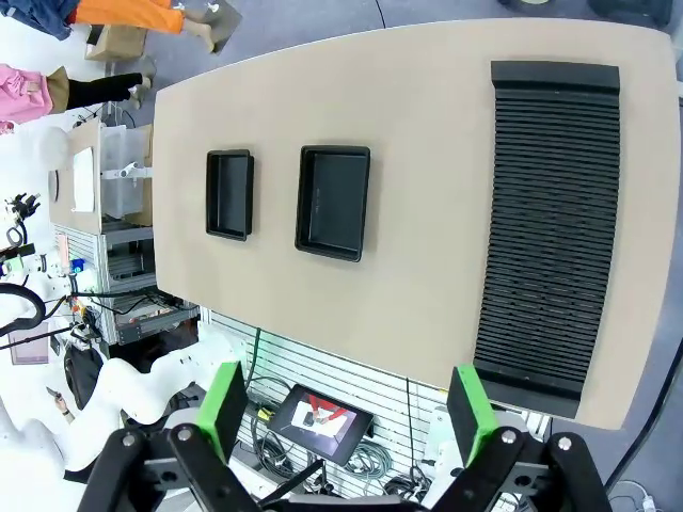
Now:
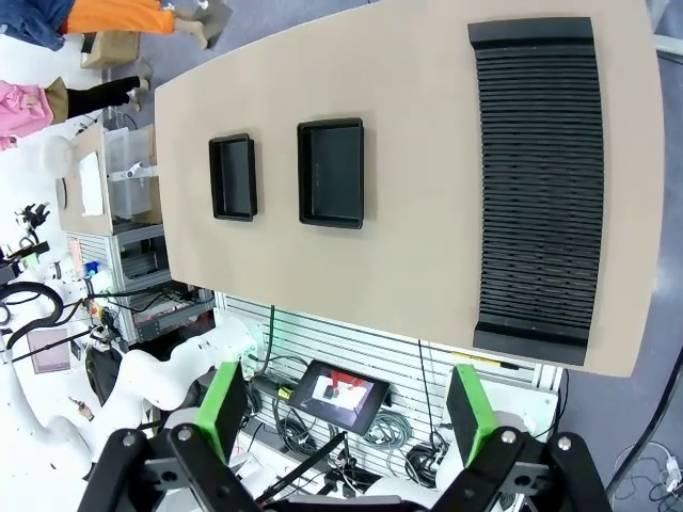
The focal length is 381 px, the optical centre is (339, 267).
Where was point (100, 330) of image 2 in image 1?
[82, 328]
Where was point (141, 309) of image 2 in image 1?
[124, 311]
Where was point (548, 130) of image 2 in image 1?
[562, 180]
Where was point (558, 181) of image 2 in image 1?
[567, 233]
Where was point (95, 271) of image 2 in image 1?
[81, 268]
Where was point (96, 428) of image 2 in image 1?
[71, 437]
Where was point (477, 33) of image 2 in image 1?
[500, 72]
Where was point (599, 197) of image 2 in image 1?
[607, 253]
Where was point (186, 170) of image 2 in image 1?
[181, 179]
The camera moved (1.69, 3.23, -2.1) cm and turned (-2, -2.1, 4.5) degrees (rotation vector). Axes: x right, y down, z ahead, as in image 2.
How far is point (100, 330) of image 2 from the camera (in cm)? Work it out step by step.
Match in image 1: (82, 328)
Lens distortion: too large to triangulate
Depth ≈ 205.7 cm
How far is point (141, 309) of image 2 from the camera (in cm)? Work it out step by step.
Match in image 1: (124, 311)
Lens distortion: too large to triangulate
Depth ≈ 206.6 cm
